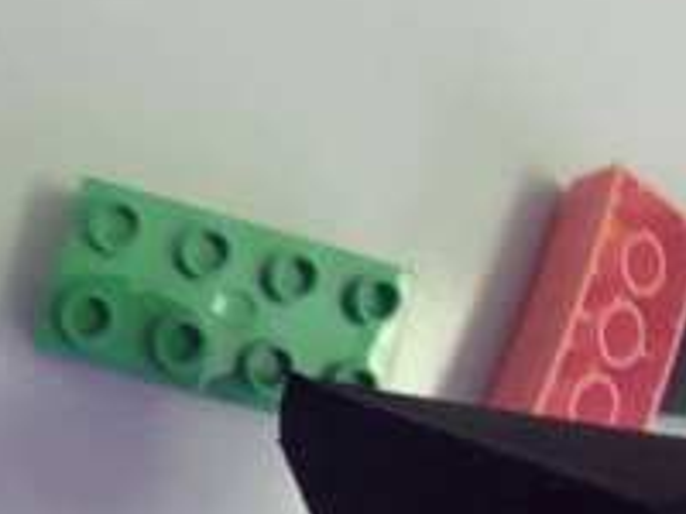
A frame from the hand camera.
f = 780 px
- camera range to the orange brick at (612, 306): 15.8 cm
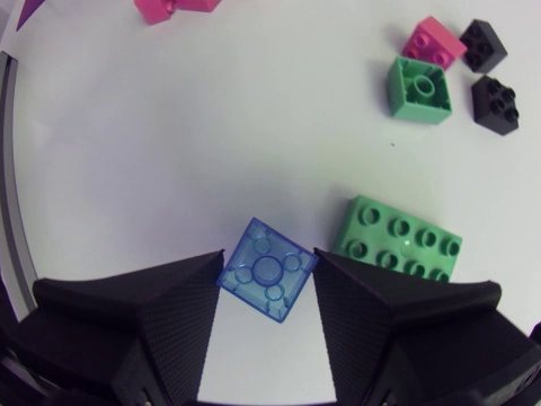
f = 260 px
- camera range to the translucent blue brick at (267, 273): 9.0 cm
